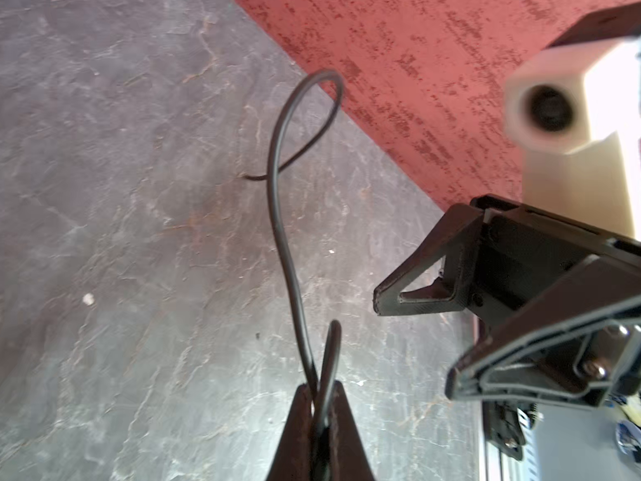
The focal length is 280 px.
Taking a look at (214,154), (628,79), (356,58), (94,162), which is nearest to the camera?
(628,79)

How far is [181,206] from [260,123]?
6.47 inches

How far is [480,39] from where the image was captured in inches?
17.03

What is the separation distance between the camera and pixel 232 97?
1.173 feet

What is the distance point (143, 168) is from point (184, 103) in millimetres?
100

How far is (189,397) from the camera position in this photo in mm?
203

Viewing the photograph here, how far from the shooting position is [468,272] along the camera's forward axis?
0.572 feet

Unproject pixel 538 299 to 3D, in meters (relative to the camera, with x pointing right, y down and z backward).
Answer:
(0.087, 0.022, -0.112)

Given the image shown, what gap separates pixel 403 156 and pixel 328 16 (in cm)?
27.9

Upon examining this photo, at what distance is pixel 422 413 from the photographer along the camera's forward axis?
12.65 inches

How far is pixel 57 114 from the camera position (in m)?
0.23

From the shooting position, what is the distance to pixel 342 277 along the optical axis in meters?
0.34

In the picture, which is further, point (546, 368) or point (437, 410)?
point (437, 410)

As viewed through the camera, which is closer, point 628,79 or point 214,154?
point 628,79

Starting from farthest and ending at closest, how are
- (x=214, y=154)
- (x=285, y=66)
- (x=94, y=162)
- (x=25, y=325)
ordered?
(x=285, y=66), (x=214, y=154), (x=94, y=162), (x=25, y=325)

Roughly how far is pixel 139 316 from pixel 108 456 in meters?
0.08

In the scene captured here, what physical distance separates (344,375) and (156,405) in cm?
16.8

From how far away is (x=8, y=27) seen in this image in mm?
236

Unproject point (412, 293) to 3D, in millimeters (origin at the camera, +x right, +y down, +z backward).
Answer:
(55, 29, -166)

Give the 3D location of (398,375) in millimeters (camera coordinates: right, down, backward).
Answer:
(90, 146, -324)

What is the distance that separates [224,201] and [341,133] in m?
0.26

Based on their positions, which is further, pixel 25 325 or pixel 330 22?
pixel 330 22

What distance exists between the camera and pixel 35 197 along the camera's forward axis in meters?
0.20
